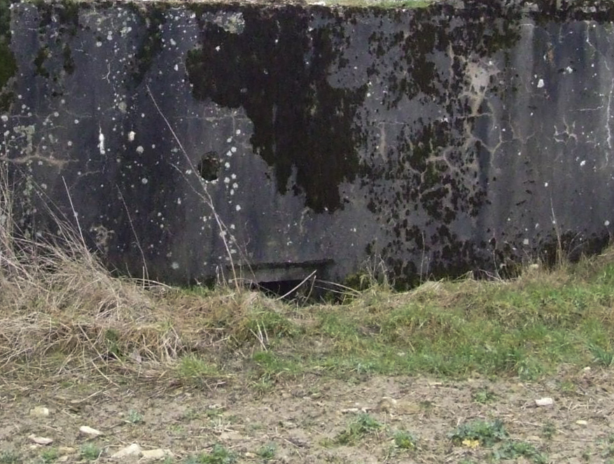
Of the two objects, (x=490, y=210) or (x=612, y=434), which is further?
(x=490, y=210)

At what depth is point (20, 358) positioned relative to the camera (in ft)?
14.7

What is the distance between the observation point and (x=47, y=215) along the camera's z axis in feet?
17.6

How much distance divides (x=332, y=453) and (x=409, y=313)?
178 centimetres

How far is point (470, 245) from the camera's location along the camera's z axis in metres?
6.45

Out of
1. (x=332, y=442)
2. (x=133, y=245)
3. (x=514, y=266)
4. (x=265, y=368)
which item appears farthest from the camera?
(x=514, y=266)

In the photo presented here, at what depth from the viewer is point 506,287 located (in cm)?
606

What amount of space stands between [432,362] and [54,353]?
5.49 feet

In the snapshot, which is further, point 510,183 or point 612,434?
point 510,183

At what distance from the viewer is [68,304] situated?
4894 millimetres

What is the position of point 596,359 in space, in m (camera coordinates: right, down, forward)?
(1.29, 0.57, 4.89)

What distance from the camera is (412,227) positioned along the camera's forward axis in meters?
6.24

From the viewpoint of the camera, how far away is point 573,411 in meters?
4.22

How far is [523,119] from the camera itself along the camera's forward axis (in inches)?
259

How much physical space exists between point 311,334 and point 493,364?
0.88 meters

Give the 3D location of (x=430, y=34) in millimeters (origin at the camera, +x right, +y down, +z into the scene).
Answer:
(734, -1174, 6218)

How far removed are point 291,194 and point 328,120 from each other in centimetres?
49

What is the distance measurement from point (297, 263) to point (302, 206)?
326mm

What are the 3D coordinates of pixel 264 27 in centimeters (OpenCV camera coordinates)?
(-23, -114, 577)

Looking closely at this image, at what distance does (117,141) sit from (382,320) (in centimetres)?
167

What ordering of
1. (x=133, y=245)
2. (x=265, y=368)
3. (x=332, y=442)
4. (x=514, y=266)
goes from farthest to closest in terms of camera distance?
(x=514, y=266), (x=133, y=245), (x=265, y=368), (x=332, y=442)

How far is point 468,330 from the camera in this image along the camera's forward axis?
5.24 meters

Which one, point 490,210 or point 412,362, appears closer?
point 412,362
